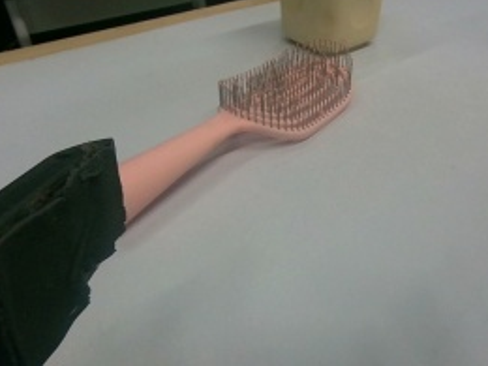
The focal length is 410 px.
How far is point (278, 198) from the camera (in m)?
0.233
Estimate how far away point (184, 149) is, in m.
0.230
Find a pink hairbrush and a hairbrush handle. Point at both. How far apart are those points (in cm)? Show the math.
Pink hairbrush: at (282, 98), depth ≈ 29.9 cm
Hairbrush handle: at (152, 171), depth ≈ 21.3 cm
Gap in the image plane ≈ 8.2 cm
Depth gap = 29.9 - 21.3 = 8.6 cm
Total distance = √(gap in the image plane² + depth gap²) = √(8.2² + 8.6²) = 11.9 cm
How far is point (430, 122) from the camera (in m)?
0.300
